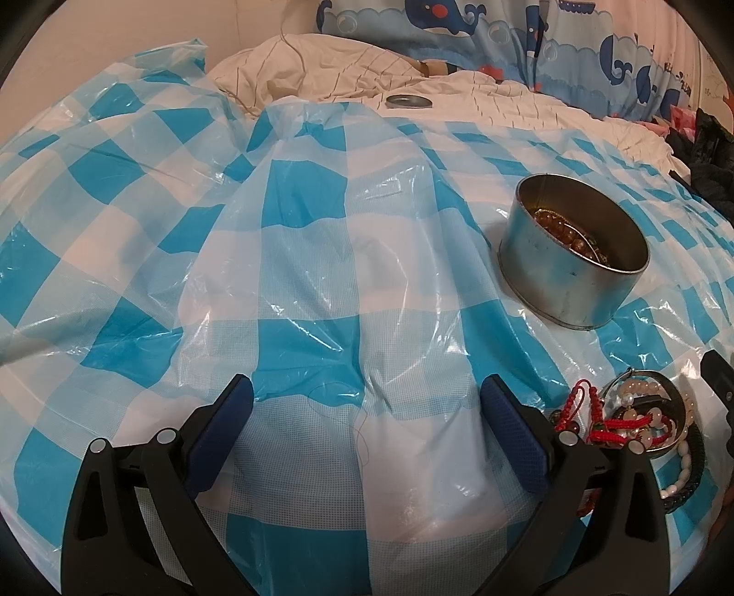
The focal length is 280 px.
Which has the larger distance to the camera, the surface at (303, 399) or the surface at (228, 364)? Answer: surface at (228, 364)
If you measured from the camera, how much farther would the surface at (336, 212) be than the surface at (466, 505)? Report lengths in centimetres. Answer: 9.2
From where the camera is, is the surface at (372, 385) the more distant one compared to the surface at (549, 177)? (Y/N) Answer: N
